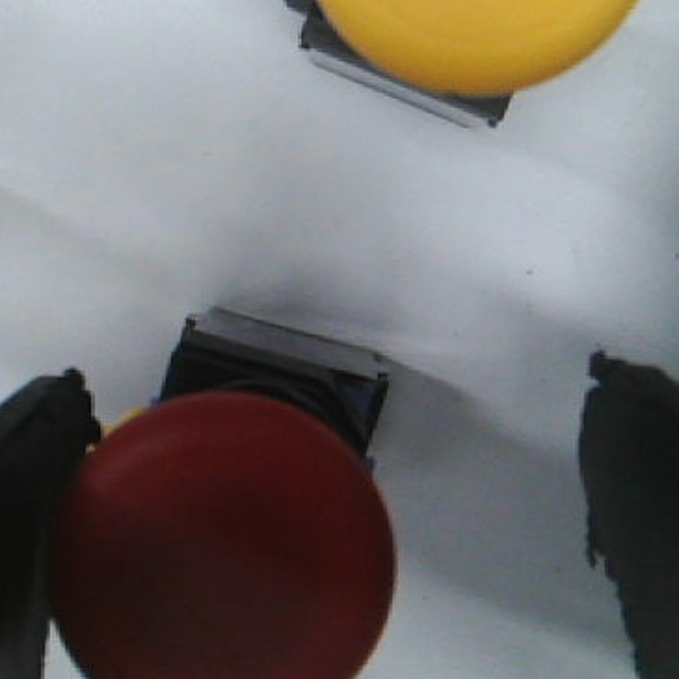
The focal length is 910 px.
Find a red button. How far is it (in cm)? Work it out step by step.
Position in the image: (224, 549)
Endpoints: (53, 550), (393, 550)
Apparent span = 393 - 53 = 340 px
Physical span ≈ 3.7 cm
Depth = focal length * physical span / apparent span = 910 * 3.7 / 340 = 9.9 cm
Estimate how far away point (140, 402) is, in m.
0.17
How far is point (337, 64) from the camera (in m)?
0.15
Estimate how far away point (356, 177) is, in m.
0.17
